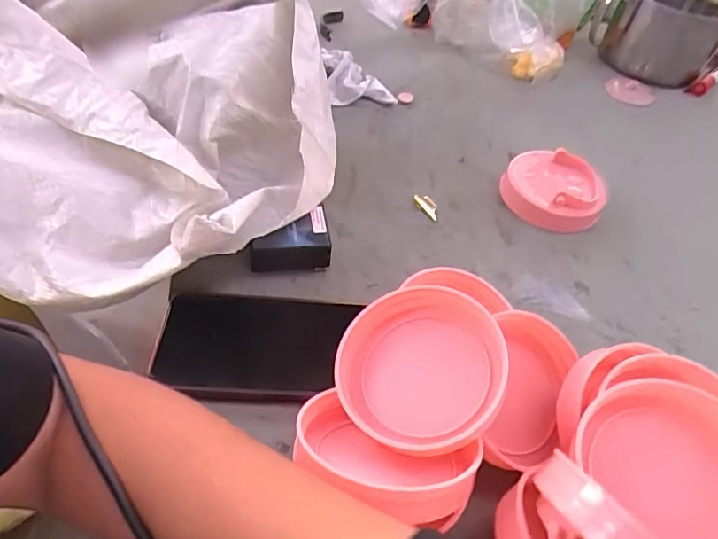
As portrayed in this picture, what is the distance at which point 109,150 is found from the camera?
1.407 ft

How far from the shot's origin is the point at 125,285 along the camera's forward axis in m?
0.37

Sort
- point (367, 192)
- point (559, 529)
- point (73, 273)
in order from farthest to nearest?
1. point (367, 192)
2. point (73, 273)
3. point (559, 529)

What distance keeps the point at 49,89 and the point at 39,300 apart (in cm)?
21.5

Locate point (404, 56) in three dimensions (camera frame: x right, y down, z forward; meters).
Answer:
(0.059, -0.279, 0.663)

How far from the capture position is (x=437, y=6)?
596mm

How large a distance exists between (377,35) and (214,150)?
34.7 centimetres

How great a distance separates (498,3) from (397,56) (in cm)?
13.9

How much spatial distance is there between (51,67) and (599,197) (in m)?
0.52

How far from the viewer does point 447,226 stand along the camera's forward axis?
0.45 m

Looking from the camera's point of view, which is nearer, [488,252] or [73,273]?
[73,273]

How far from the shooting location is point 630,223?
0.47 meters

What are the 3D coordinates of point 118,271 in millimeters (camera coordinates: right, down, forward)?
(-181, 2, 379)

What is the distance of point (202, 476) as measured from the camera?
21.3cm

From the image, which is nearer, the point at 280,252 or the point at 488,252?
the point at 280,252

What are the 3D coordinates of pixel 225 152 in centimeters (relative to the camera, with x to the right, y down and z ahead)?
(-12.0, -10.4, 45.3)

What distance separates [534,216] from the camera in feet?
1.51

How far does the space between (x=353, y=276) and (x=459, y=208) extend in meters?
0.13

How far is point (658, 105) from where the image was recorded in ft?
2.02

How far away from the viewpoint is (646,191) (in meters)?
0.49

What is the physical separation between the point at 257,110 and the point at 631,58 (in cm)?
49.6

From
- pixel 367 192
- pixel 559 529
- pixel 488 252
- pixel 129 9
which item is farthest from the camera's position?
pixel 129 9

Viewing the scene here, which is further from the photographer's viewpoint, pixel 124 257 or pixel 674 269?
pixel 674 269
